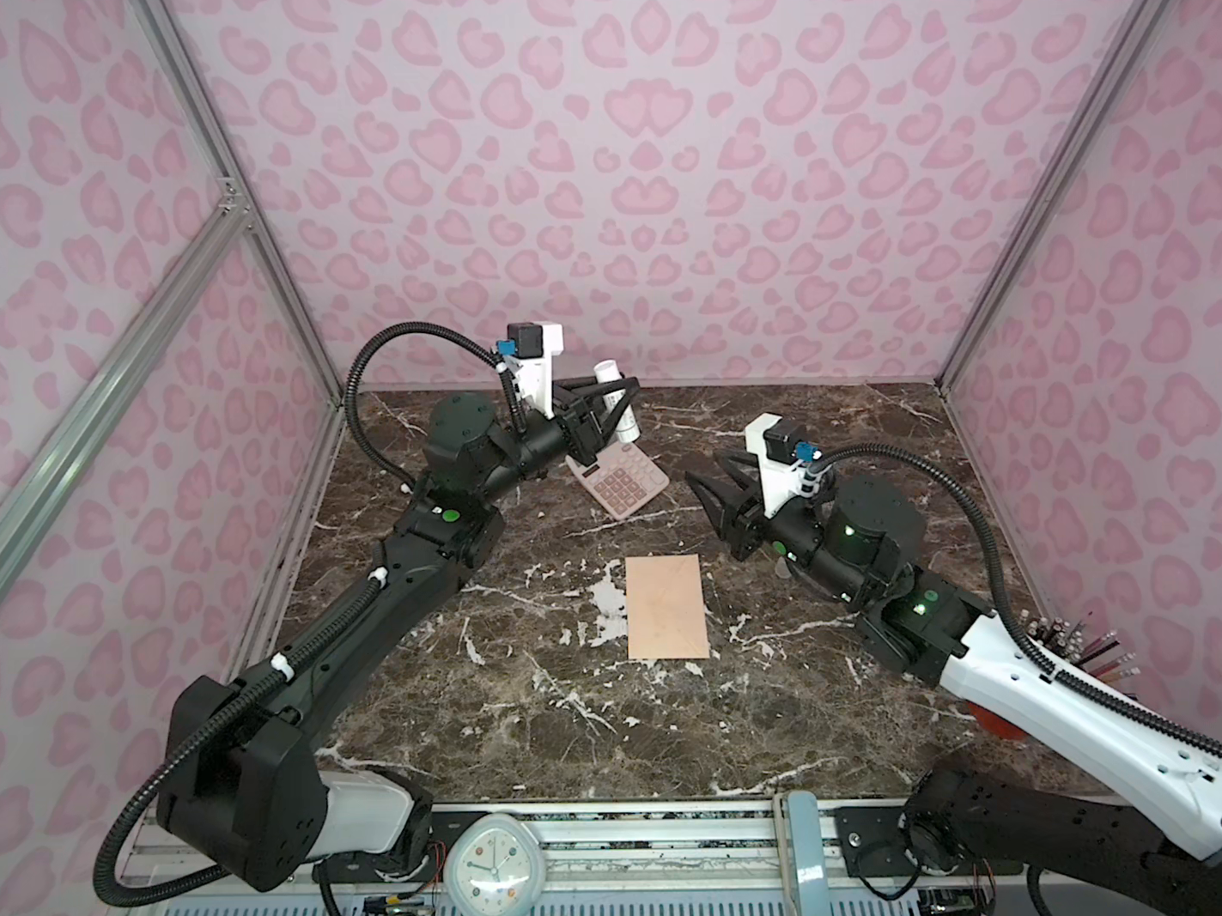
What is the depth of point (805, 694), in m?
0.86
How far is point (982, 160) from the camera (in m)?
0.94
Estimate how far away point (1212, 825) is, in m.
0.40
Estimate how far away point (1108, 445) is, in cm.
89.9
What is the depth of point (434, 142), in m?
0.92
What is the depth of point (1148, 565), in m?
0.83
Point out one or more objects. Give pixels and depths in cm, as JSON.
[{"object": "peach envelope", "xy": [667, 618], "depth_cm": 92.9}, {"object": "white desk clock", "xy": [495, 870], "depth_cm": 70.4}]
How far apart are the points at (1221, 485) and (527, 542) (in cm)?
87.8
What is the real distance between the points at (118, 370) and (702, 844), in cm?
85.7
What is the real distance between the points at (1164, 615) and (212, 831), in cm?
103.6
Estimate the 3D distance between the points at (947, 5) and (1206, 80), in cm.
30.0
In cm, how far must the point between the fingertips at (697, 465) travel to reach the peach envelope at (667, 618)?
33.3
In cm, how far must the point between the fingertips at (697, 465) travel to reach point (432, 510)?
27.8
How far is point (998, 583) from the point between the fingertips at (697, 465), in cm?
30.0
